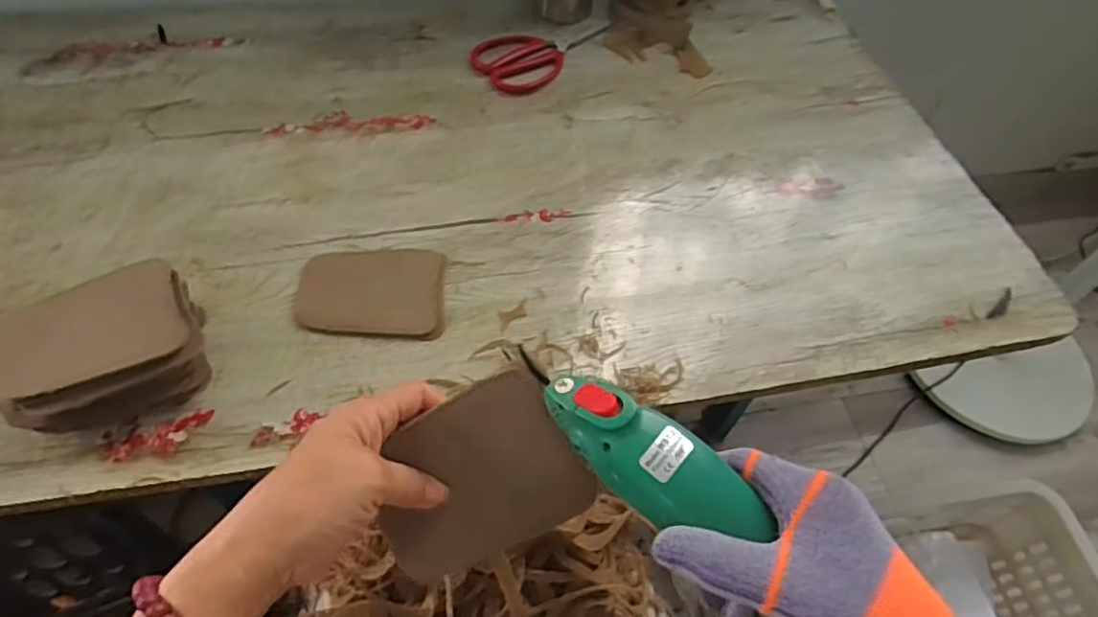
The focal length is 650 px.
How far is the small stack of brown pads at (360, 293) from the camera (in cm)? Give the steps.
Endpoints: (295, 291), (444, 300)
Real size ≈ 12.6 cm
Size in pixels = √((444 - 295)² + (300 - 291)²) = 149 px
Distance = focal length · real size / size in pixels = 650 · 12.6 / 149 = 55.0 cm
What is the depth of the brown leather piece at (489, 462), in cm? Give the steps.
Endpoints: (381, 529), (561, 429)
Real size ≈ 11.0 cm
Size in pixels = √((561 - 381)² + (529 - 429)²) = 206 px
Distance = focal length · real size / size in pixels = 650 · 11.0 / 206 = 34.7 cm
